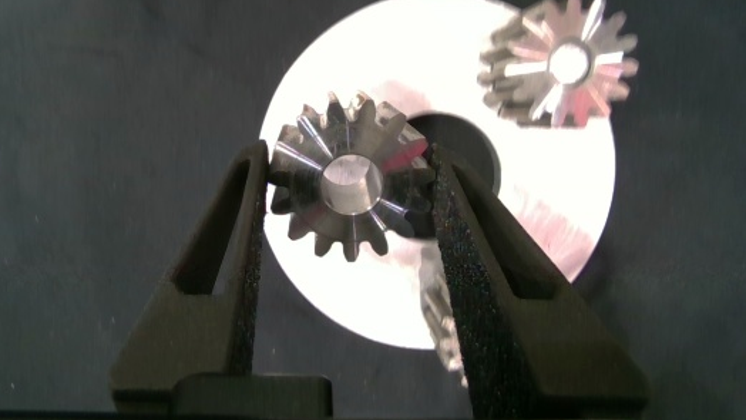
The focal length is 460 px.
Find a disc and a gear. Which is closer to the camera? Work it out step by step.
Disc: pixel (399, 53), depth: about 16.7 cm
Gear: pixel (560, 64), depth: about 14.1 cm
Comparison: 14.1 < 16.7
Closer: gear
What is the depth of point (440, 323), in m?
0.167
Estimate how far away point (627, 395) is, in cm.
6.3
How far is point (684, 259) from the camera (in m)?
0.184
